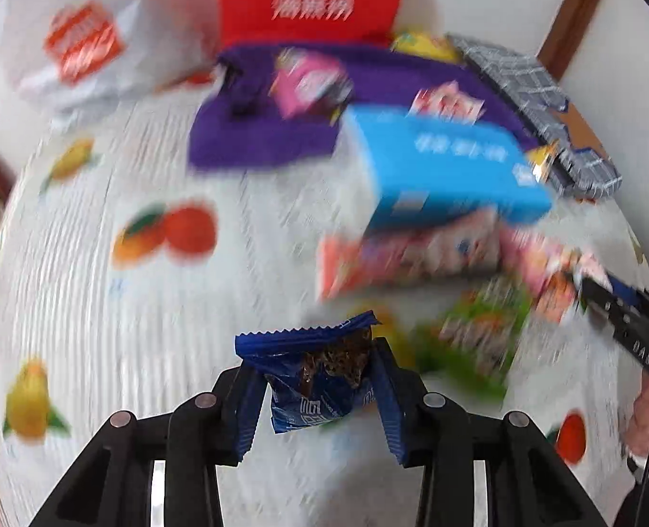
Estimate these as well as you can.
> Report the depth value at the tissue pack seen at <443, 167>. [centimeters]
Maybe 16.0 cm.
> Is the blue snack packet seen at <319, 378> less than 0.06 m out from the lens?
no
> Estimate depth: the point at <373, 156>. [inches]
Estimated at 6.2 in.
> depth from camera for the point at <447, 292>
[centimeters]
The depth is 18.6 cm.
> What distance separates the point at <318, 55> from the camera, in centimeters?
It's 30.8 cm away.
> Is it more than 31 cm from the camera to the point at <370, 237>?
no
